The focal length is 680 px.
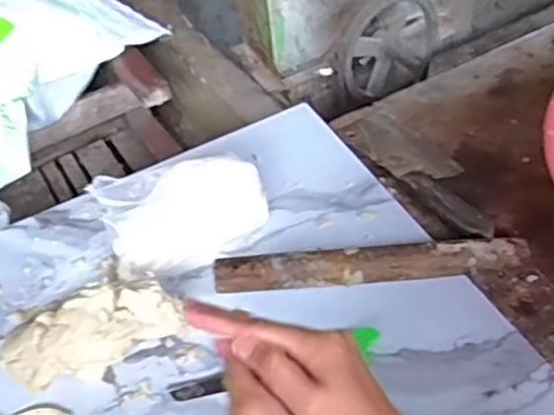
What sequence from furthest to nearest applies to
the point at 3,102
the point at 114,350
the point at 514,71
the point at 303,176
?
1. the point at 3,102
2. the point at 514,71
3. the point at 303,176
4. the point at 114,350

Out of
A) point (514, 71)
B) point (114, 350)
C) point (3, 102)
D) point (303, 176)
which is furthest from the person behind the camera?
point (3, 102)

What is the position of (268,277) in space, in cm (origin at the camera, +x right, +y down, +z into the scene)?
(-0.7, 6.8, 64.4)

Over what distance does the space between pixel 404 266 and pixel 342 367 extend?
30.4 cm

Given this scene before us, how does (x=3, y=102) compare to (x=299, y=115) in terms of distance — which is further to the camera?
(x=3, y=102)

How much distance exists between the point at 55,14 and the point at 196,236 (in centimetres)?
66.2

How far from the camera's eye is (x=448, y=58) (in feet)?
6.687

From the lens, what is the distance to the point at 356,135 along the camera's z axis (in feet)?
2.697

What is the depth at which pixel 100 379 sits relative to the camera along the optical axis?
0.625 metres

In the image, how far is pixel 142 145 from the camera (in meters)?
1.412

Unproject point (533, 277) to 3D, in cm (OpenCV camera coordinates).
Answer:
(25.6, 7.0, 65.6)

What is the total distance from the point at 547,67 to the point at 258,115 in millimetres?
522

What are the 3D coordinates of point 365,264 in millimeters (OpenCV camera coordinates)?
(85, 55, 641)

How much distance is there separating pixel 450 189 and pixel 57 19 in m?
0.774

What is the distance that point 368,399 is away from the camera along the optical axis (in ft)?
1.146

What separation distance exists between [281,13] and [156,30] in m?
0.313

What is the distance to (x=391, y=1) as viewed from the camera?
113.2 cm

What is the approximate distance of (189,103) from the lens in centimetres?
142.0

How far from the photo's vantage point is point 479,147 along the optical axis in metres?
0.799

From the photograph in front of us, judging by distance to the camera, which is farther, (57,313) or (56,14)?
(56,14)

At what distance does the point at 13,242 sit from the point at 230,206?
0.832ft

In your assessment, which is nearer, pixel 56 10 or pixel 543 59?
pixel 543 59

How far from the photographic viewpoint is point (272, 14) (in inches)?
44.77
